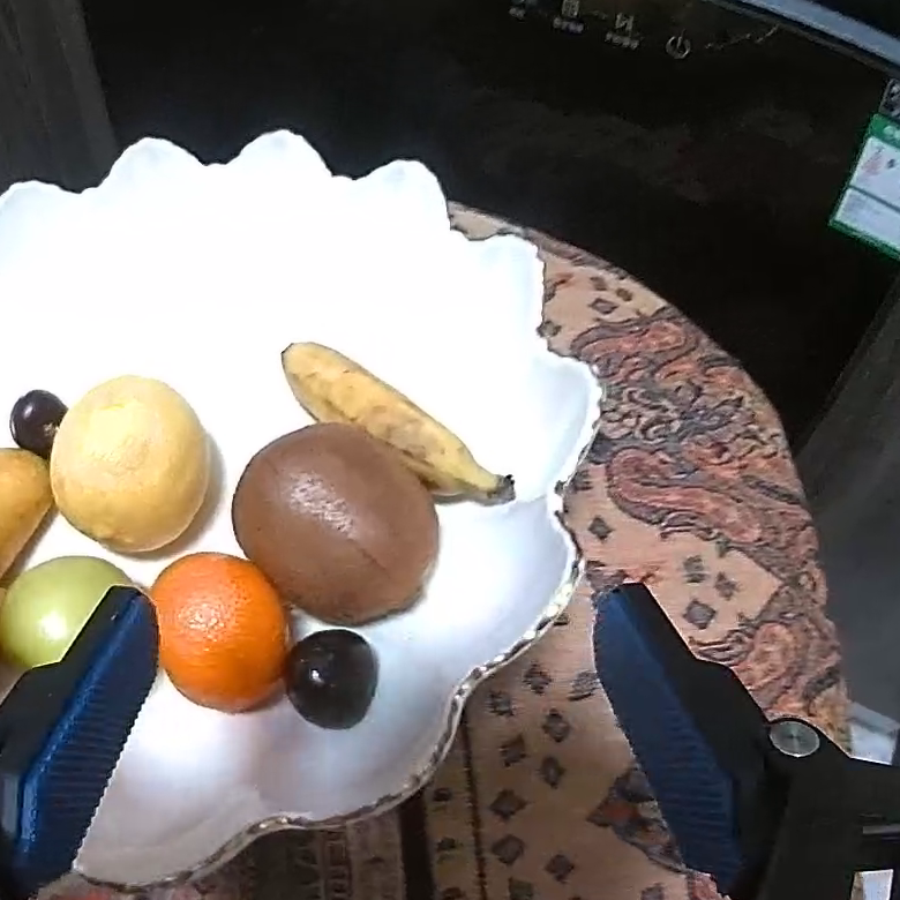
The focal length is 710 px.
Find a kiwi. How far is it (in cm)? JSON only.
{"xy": [329, 511], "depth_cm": 19.9}
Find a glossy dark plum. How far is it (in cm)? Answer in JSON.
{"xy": [329, 667], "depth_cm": 18.6}
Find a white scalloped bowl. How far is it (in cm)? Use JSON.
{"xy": [181, 271], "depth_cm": 29.9}
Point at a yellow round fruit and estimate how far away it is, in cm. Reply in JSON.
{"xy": [130, 454], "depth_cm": 21.0}
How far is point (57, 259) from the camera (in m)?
0.288
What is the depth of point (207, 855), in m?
0.133
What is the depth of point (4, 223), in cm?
27.8
